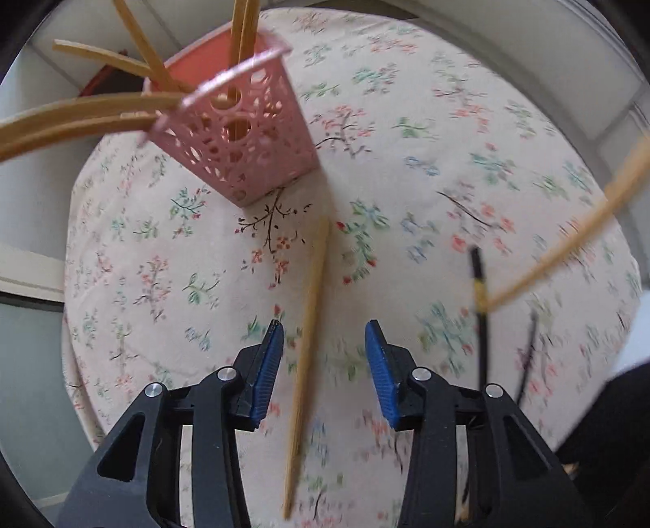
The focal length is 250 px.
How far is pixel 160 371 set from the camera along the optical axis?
0.160m

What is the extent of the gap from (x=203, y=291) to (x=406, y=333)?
0.140 metres

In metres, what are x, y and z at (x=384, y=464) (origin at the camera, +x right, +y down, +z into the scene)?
(0.039, 0.131, 0.124)

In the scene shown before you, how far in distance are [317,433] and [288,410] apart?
24 mm

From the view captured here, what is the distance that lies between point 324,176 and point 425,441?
161 millimetres

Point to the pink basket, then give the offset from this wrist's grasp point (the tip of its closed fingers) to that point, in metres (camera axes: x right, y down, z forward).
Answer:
(248, 150), offset (-0.042, -0.098, -0.008)

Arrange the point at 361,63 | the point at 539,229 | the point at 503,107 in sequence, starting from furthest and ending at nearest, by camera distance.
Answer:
the point at 361,63
the point at 503,107
the point at 539,229

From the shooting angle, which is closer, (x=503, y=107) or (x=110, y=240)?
(x=503, y=107)

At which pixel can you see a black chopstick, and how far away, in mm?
(479, 308), 133 mm

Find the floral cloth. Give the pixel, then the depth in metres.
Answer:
(427,121), 0.161 metres

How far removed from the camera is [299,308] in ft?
0.499

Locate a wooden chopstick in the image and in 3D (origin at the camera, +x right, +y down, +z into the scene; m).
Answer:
[309, 337], at (-0.009, 0.043, 0.148)

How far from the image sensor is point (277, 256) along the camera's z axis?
0.161 metres

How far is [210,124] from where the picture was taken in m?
0.093

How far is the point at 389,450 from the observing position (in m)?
0.126

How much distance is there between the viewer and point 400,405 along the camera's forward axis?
0.067m

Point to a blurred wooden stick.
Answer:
(576, 243)

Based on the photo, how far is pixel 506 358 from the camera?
0.123 meters

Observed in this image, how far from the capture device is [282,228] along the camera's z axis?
0.164 meters

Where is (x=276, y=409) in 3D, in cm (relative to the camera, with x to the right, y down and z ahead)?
(-3.2, 9.4, 14.2)

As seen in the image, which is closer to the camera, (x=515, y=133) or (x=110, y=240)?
(x=515, y=133)

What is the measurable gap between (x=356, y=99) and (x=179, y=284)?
0.679ft
